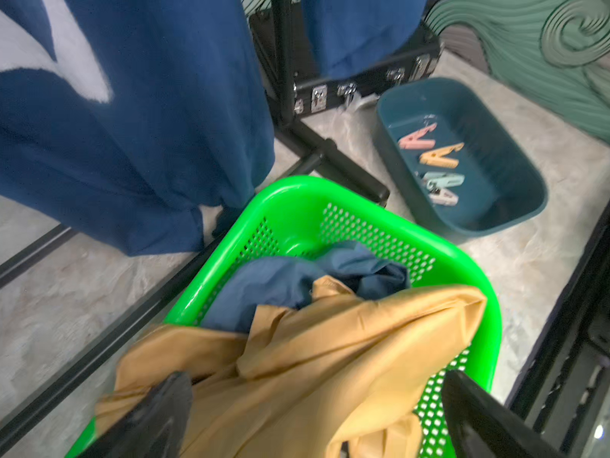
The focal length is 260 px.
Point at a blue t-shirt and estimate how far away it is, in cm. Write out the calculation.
Location: (271, 278)
Opposite edges: (210, 306), (389, 260)
Size in pixels = √((389 − 210)² + (306 − 260)²) = 185 px
Real size ≈ 18.7 cm
Distance = focal length × real size ÷ size in pixels = 260 × 18.7 ÷ 185 = 26.3 cm
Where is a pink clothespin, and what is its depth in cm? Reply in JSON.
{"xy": [414, 139], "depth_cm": 43.2}
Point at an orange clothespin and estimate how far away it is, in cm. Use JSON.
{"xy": [441, 155], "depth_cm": 42.8}
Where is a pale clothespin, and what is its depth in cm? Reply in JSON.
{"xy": [445, 196], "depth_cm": 38.9}
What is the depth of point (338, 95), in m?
0.443
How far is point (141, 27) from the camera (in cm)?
16.1
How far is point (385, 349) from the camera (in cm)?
17.8
